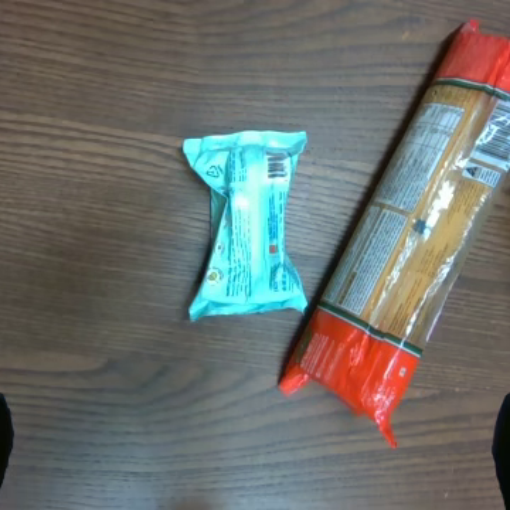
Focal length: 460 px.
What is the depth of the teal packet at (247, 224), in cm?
31.4
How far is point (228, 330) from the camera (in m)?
0.336
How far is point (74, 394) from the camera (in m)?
0.324
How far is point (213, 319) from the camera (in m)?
0.334
